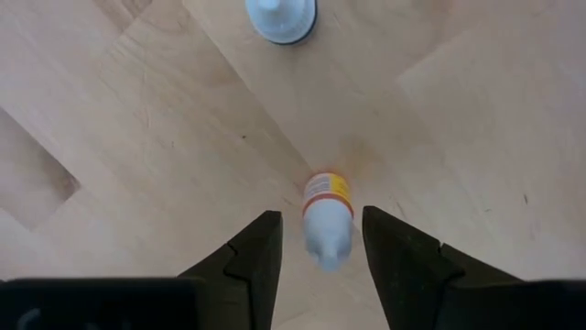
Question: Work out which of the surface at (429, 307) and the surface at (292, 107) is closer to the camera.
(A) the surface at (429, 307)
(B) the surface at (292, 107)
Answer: A

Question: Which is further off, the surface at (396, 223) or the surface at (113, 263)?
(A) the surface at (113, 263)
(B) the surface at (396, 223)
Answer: A

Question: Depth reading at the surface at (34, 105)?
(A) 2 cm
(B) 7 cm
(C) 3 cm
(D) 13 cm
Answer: D

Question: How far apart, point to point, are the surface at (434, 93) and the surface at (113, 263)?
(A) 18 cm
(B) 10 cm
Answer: A

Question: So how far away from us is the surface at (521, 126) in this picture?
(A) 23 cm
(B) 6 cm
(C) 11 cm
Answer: C

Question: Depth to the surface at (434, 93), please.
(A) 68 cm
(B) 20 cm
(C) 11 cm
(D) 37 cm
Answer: C

